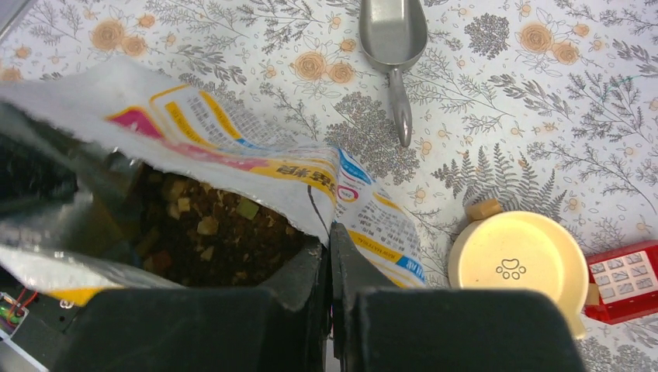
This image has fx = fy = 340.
Let me know the depth of the point at (382, 140).
1. 83.1 cm 2. 41.2 cm
2.

Distance between the point at (382, 140) and the point at (597, 177) please
1. 25.8 cm 2. 44.0 cm 3. 15.2 cm
1.

What is the distance between the camera and the point at (537, 170)?
1. 39.9 cm 2. 66.0 cm
1.

I want the depth gap: how far behind the point at (176, 349) is the point at (562, 27)?
1. 55.8 cm 2. 112.6 cm 3. 39.3 cm 4. 79.3 cm
3.

